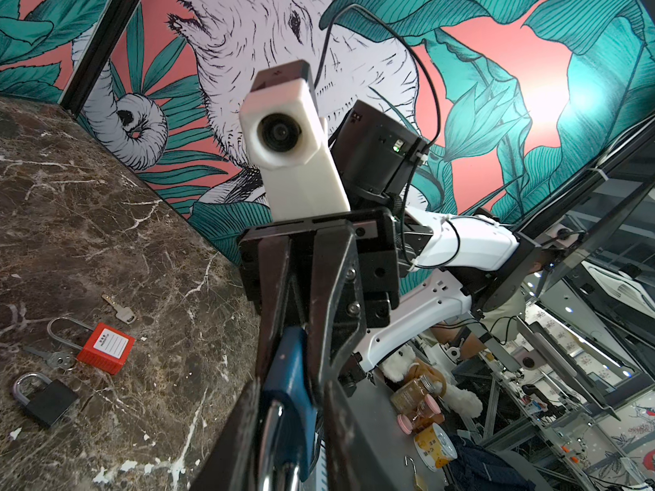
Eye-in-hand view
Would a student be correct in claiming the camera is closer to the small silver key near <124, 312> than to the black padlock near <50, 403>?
no
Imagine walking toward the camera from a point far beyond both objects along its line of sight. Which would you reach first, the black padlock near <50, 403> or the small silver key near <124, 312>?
the small silver key
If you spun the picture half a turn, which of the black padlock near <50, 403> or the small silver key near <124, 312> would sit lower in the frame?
the small silver key
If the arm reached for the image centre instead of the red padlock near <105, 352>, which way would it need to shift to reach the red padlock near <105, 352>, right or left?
left
